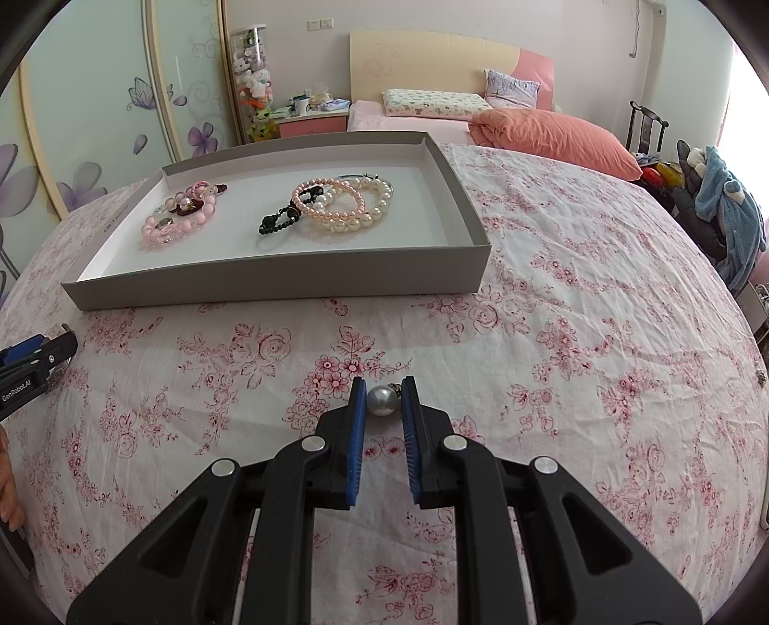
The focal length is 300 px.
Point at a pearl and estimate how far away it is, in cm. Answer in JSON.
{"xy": [382, 399], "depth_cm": 11.9}
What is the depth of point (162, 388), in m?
0.12
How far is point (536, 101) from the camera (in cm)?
153.6
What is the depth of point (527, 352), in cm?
14.2
